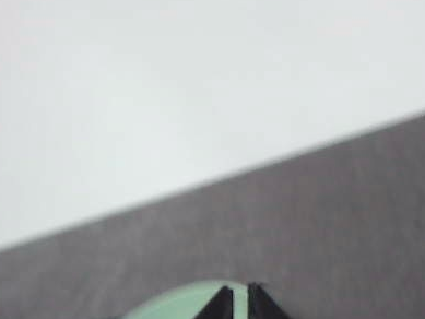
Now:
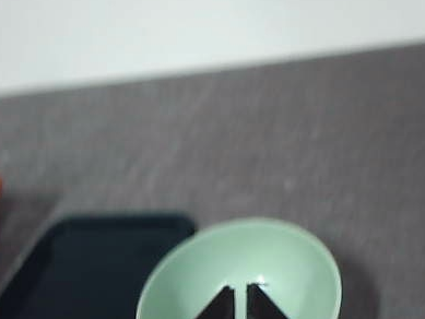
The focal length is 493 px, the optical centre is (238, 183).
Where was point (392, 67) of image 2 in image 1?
[310, 166]
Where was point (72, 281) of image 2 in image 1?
out of view
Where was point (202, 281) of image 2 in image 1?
out of view
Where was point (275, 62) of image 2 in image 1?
[210, 184]
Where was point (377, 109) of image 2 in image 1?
[301, 198]
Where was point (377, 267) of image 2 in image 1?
out of view
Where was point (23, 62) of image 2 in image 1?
out of view
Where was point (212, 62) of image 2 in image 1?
[153, 195]
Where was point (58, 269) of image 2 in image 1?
out of view
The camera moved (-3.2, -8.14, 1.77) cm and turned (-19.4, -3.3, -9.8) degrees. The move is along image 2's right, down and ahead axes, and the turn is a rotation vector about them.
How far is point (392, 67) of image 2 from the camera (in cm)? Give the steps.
Same point in image 1: (310, 166)
Lens distortion: small
Without the rotation = (310, 166) rotated by (19.4, 3.3, 9.8) degrees = (363, 6)
Parallax in y = 6 - 67 = -61 px
Pixels from centre = 6 - 183 = -177 px
Depth = (focal length * move down - pixels from centre * move ahead) / parallax = (493 * (-8.14) - (-177) * 1.77) / (-61) = (-4013.02 - (-313.29)) / (-61) = -3699.73 / (-61) = 60.7 cm
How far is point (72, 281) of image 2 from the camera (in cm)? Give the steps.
Same point in image 1: out of view, so can't triangulate
Estimated depth ~ 44.2 cm
